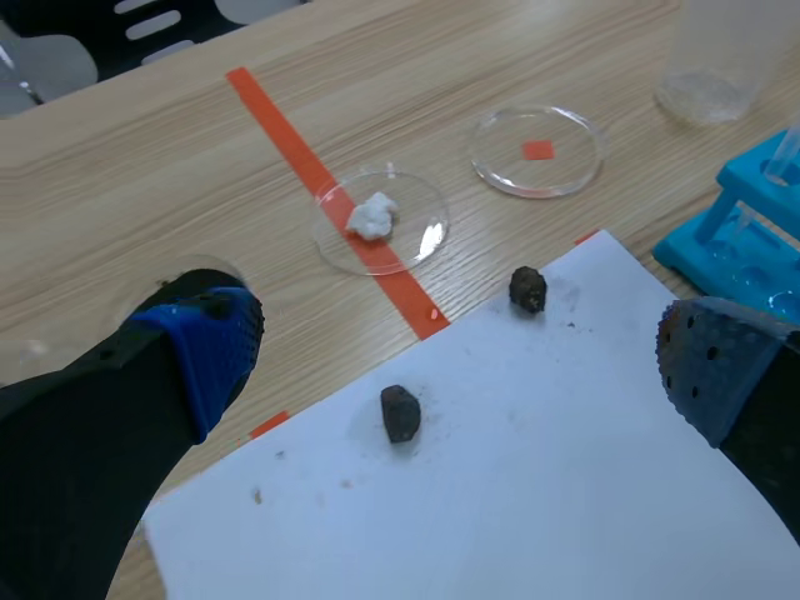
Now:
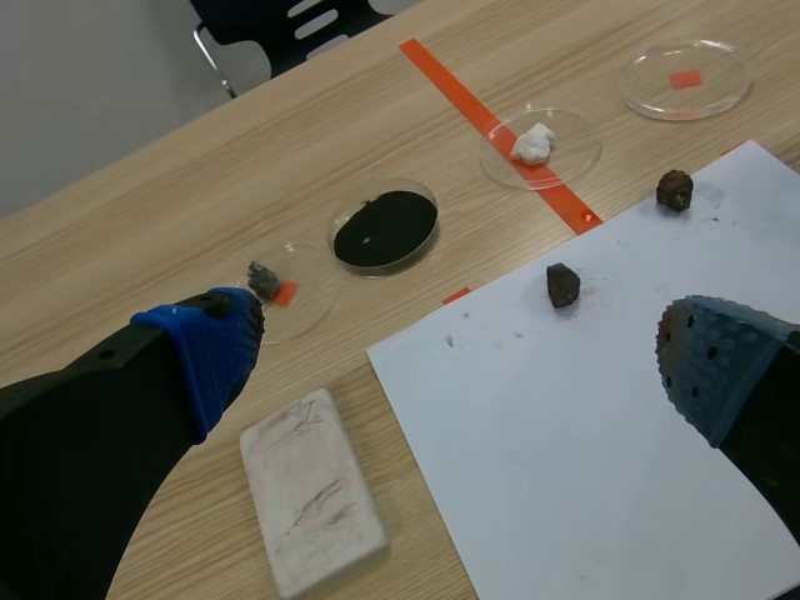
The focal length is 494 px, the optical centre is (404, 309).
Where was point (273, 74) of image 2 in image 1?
[98, 78]
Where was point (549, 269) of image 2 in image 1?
[384, 393]
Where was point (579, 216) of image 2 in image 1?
[423, 314]
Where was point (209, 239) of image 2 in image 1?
out of view
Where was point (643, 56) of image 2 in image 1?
[494, 118]
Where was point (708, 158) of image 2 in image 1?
[562, 246]
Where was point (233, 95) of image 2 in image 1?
[37, 101]
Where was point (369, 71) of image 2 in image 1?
[184, 103]
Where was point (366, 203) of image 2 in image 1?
[163, 284]
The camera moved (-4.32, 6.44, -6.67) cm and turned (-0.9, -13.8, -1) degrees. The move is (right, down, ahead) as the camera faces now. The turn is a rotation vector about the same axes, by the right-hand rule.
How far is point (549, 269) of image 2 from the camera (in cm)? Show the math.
In image 1: (384, 393)
Lens distortion: small
With the camera's turn undone = (384, 393) rotated by (0.9, 13.8, 1) degrees = (503, 387)
Parallax in y = 387 − 269 = 118 px
Pixels from centre = 387 − 309 = 78 px
Depth = (focal length × move down − pixels from centre × move ahead) / parallax = (494 × 6.44 − 78 × (-6.67)) / 118 = (3181.36 − (-520.26)) / 118 = 3701.62 / 118 = 31.4 cm
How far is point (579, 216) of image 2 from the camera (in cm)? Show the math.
In image 1: (423, 314)
Lens distortion: small
With the camera's turn undone = (423, 314) rotated by (0.9, 13.8, 1) degrees = (546, 308)
Parallax in y = 308 − 216 = 92 px
Pixels from centre = 308 − 309 = -1 px
Depth = (focal length × move down − pixels from centre × move ahead) / parallax = (494 × 6.44 − (-1) × (-6.67)) / 92 = (3181.36 − 6.67) / 92 = 3174.69 / 92 = 34.5 cm
